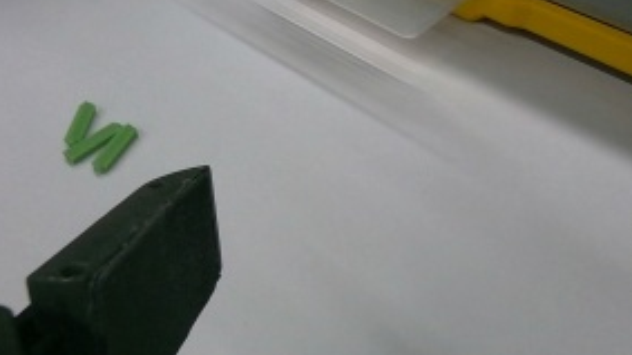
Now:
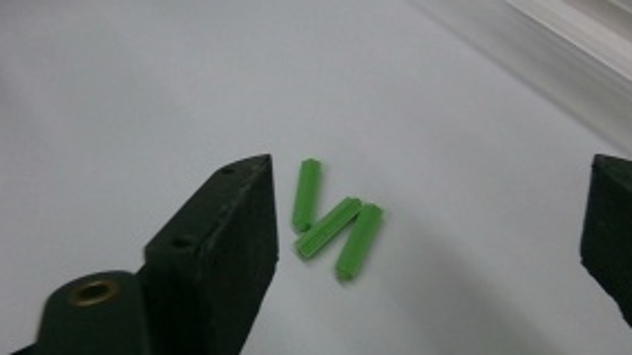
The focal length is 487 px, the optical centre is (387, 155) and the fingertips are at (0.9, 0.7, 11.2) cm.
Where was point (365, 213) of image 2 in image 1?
[121, 130]
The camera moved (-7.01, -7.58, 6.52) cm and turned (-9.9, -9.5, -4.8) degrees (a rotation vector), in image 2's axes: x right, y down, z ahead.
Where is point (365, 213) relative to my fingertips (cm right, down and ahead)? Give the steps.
In image 1: (121, 130)
Lens distortion: small
Corrected for the turn = (121, 130) rotated by (9.9, 9.5, 4.8) degrees = (219, 31)
Parallax in y = 31 - 213 = -182 px
Pixels from centre = 31 - 155 = -124 px
Depth = (focal length · move down - pixels from centre · move ahead) / parallax = (487 · (-7.58) - (-124) · 6.52) / (-182) = (-3691.46 - (-808.48)) / (-182) = -2882.98 / (-182) = 15.8 cm
Right of the camera = (x - centre x) · depth / focal length = (365 - 387) · 15.8 / 487 = -0.7 cm
Down from the camera = (y - centre y) · depth / focal length = (213 - 155) · 15.8 / 487 = 1.9 cm
Offset = (right, down, depth) - fingertips = (-0.7, 1.9, 15.8) - (0.9, 0.7, 11.2) = (-1.6, 1.2, 4.6) cm
Is that point where the fingertips would close? no
